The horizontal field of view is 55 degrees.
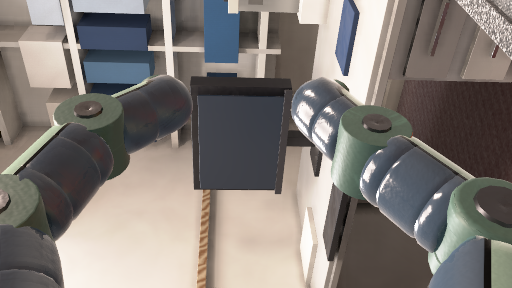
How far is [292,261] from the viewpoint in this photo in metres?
2.368

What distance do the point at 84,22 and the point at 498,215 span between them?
2712 millimetres

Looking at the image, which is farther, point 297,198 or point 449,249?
point 297,198

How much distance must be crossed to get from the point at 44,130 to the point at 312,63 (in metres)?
1.743

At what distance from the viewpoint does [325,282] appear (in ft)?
6.377

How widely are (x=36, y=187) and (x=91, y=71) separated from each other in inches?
108.90

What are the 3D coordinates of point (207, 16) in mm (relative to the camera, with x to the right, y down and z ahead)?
(-243, -639, 2450)

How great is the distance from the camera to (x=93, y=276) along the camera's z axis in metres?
2.242

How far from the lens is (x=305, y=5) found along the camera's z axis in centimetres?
193.4

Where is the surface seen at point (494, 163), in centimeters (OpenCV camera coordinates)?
(101.3, 8.3, 207.9)

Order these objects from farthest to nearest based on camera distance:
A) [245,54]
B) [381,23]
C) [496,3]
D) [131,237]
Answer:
[245,54] > [131,237] > [381,23] > [496,3]

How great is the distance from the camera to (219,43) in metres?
2.543

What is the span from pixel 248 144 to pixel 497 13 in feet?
4.368

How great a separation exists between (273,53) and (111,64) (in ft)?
2.874

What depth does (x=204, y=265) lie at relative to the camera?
7.378ft

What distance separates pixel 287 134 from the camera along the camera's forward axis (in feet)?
6.491

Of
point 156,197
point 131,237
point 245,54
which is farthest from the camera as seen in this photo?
point 245,54

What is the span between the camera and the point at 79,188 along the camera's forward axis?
0.068 metres

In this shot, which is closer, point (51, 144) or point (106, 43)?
point (51, 144)

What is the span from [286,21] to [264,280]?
151.1cm

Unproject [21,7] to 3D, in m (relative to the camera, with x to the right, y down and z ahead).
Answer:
(-1.265, -0.736, 2.639)

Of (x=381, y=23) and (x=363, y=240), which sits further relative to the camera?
(x=363, y=240)

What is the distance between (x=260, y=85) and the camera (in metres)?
1.873
